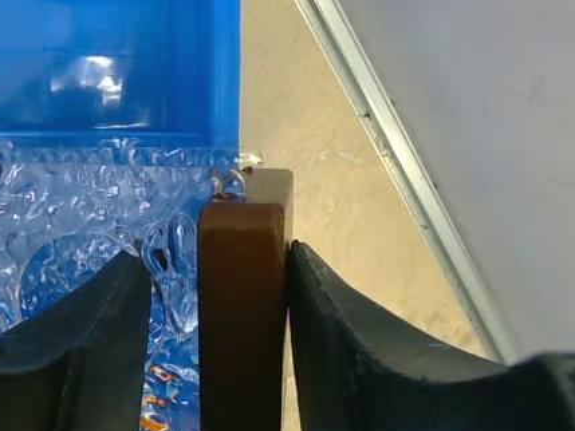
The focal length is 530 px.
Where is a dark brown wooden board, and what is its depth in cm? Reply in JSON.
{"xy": [241, 323], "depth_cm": 11.7}
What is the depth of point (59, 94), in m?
0.243
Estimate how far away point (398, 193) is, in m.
0.310
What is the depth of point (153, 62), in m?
0.253
